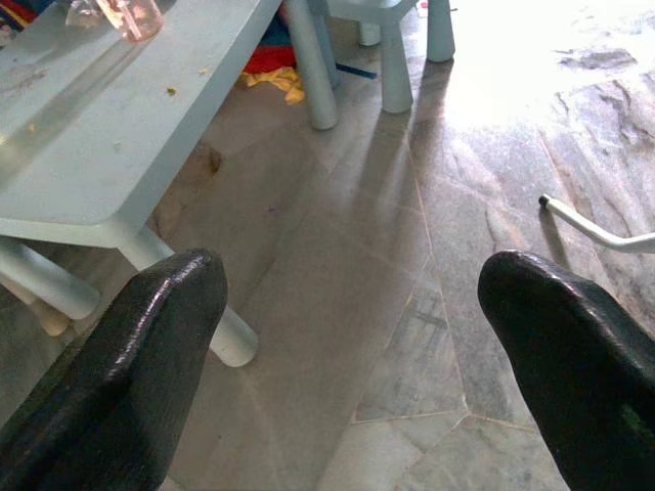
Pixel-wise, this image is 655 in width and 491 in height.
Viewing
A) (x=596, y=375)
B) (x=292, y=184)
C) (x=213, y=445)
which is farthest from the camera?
(x=292, y=184)

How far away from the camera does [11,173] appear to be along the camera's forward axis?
546 millimetres

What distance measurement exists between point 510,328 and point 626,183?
3.051 ft

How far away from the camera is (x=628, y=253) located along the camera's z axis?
74.5 cm

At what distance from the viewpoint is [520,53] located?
1054 mm

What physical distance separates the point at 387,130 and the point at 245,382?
66.4 cm

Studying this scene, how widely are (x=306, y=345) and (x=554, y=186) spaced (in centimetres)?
60.3

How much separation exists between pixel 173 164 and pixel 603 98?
0.952 m

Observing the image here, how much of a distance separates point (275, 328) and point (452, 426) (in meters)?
0.370

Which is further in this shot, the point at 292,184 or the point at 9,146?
the point at 292,184

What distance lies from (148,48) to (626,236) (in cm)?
90.9

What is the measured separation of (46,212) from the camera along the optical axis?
0.490 m

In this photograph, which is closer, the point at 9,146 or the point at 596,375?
the point at 596,375

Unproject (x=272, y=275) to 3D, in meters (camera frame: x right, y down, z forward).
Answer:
(-0.118, 0.064, 0.877)

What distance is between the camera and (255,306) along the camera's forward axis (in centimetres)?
85.3

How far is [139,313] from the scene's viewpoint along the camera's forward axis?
6.5 centimetres

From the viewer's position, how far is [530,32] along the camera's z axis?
1089 mm

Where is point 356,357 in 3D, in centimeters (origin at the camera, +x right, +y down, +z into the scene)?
(5.3, 20.9, 76.7)

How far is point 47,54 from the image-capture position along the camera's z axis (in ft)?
2.326

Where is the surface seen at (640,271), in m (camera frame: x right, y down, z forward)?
(0.561, 0.046, 0.727)

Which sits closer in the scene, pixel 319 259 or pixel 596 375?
pixel 596 375

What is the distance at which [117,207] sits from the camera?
47.2cm

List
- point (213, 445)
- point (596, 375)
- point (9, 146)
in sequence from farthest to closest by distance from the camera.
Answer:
point (213, 445)
point (9, 146)
point (596, 375)
